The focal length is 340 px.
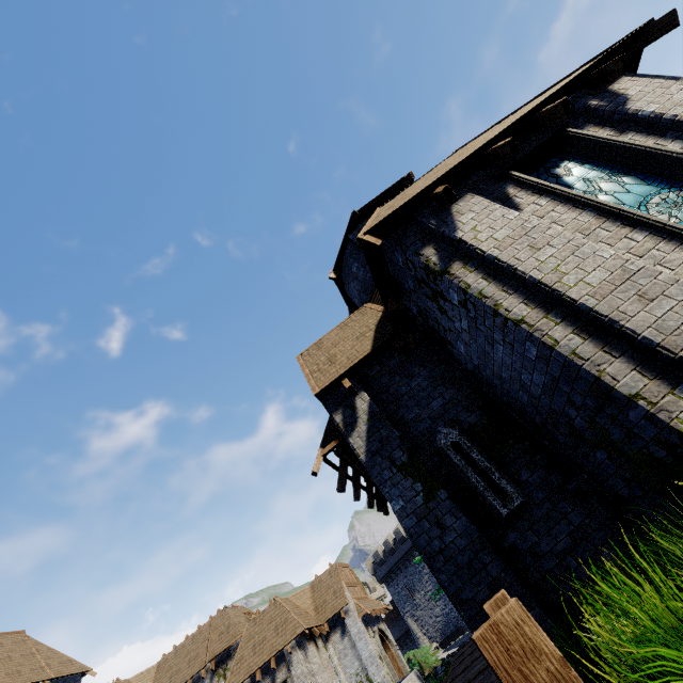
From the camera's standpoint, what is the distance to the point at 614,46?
6.58 m

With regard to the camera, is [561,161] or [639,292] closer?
[639,292]

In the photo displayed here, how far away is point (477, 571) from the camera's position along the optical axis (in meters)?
5.57

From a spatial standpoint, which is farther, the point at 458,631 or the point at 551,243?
the point at 458,631

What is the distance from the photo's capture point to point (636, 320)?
394 centimetres

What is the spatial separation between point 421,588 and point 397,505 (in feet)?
154

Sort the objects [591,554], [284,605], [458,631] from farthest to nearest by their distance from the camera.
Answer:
[458,631] → [284,605] → [591,554]

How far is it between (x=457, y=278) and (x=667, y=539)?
388 cm

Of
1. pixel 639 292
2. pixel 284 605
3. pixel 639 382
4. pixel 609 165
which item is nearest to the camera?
pixel 639 382

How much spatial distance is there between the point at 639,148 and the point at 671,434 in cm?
476

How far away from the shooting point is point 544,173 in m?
6.32

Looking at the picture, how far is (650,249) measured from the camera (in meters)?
4.59

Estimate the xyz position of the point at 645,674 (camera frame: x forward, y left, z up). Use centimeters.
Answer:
(313, -278, -305)

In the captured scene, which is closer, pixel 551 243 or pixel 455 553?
pixel 551 243

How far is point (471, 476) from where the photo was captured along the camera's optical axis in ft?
21.2

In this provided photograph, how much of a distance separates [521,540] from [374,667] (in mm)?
26178

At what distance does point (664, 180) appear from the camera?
5.33 m

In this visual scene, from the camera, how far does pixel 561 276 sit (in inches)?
181

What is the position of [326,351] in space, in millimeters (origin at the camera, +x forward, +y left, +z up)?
(10352, 469, -307)

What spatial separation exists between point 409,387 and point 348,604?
26232mm

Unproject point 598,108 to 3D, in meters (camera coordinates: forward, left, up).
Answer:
(6.27, -4.71, 4.28)

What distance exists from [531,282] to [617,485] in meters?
3.40

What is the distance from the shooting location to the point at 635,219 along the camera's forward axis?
4859 millimetres
